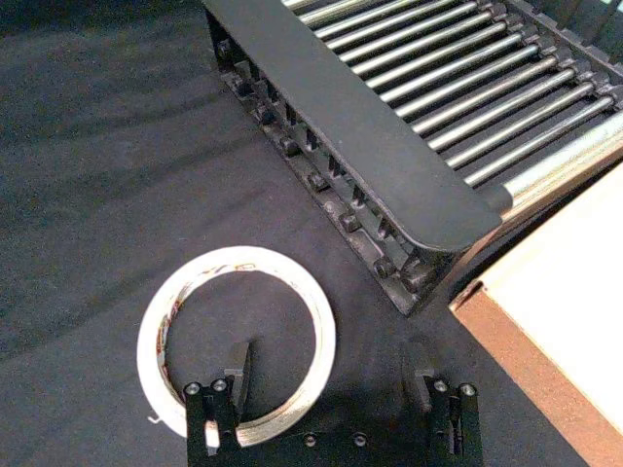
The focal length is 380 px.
**Along the viewing direction, how far away is the brown box near (555,321) (cm)? Tell me briefly.**
Somewhere near 19.3 cm.

**Along the viewing direction, how far away is the white tape near (236,345) (cm)? Tell me briefly.**
Somewhere near 17.8 cm.

**Along the viewing direction, how far away is the surface at (420,328) (cm)? Tell me briefly.**
Somewhere near 19.3 cm.

**Along the viewing direction, how far away is the surface at (84,201) (cm)? Tell me briefly.**
Somewhere near 22.9 cm.

